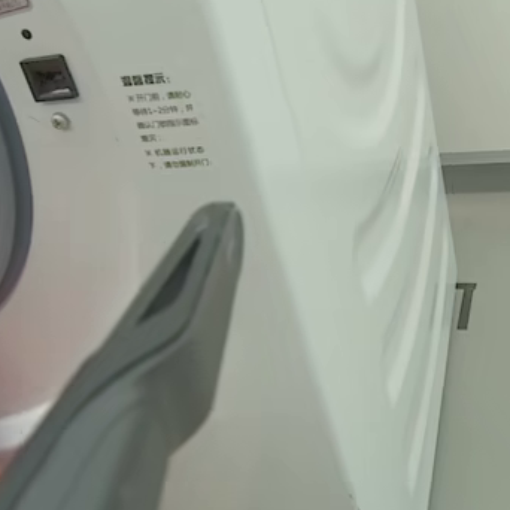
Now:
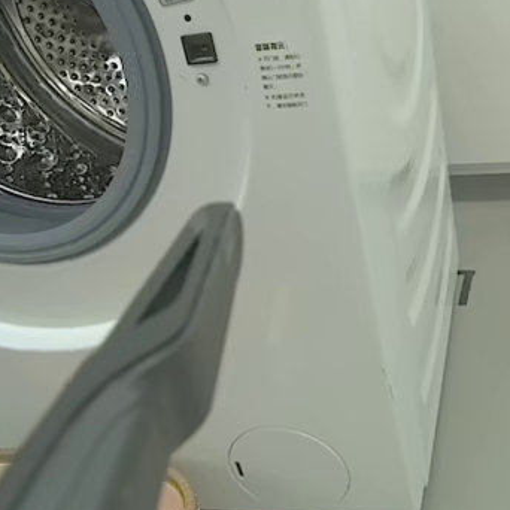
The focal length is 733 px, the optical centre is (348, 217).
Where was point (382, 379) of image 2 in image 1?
[346, 502]
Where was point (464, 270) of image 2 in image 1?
[463, 284]
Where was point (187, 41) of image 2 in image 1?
[30, 67]
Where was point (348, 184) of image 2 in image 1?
[278, 269]
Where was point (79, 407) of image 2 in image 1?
on the gripper
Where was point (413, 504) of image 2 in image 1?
out of view
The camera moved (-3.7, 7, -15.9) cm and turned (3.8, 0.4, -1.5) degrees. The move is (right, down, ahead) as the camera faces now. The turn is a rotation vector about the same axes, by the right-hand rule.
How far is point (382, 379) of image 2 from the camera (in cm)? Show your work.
Match in image 1: (346, 502)
Lens distortion: small
With the camera's turn undone = (346, 502) rotated by (-3.8, -0.4, 1.5) degrees = (332, 559)
Parallax in y = 559 − 379 = 180 px
Pixels from centre = 559 − 217 = 342 px
Depth = (focal length × move down − pixels from centre × move ahead) ÷ parallax = (733 × 7 − 342 × (-15.9)) ÷ 180 = (5131 − (-5437.8)) ÷ 180 = 10568.8 ÷ 180 = 58.7 cm
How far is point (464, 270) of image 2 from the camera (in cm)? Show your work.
Match in image 1: (463, 284)
Lens distortion: small
With the camera's turn undone = (463, 284) rotated by (-3.8, -0.4, 1.5) degrees = (456, 336)
Parallax in y = 336 − 270 = 66 px
Pixels from centre = 336 − 217 = 119 px
Depth = (focal length × move down − pixels from centre × move ahead) ÷ parallax = (733 × 7 − 119 × (-15.9)) ÷ 66 = (5131 − (-1892.1)) ÷ 66 = 7023.1 ÷ 66 = 106.4 cm
